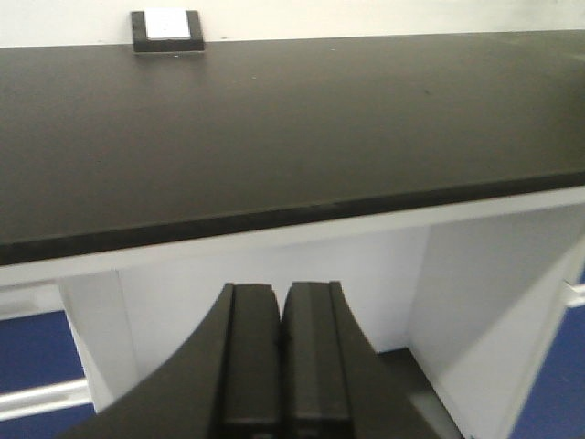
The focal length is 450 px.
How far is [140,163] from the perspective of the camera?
0.512 metres

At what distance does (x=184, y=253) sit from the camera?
44.0cm

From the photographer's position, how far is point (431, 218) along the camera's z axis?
1.672 feet

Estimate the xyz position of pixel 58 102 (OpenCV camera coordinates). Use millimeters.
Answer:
(-328, -144, 672)

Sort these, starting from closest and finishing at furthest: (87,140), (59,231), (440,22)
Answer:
(59,231) < (87,140) < (440,22)

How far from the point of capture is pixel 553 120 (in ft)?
2.171

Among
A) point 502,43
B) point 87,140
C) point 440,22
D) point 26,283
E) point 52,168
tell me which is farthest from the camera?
point 440,22

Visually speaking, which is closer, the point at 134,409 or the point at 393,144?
the point at 134,409

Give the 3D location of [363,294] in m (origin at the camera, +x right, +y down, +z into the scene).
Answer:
(0.199, 0.229, 1.086)

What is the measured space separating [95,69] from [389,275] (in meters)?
0.769

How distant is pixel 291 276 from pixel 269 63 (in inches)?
17.94

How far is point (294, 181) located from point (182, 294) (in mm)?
557

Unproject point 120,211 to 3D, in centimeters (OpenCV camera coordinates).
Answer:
(-15.2, 1.1, 42.8)

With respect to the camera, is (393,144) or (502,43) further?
(502,43)

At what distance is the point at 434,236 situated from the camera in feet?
3.302

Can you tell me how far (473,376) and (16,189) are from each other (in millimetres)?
902

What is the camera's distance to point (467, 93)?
757mm

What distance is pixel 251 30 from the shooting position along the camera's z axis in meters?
1.059

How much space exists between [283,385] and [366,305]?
1.066 m

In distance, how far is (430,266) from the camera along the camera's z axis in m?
1.036

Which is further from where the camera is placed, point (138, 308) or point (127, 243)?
point (138, 308)

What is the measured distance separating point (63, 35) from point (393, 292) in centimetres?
94.5

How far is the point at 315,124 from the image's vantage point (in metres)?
0.624
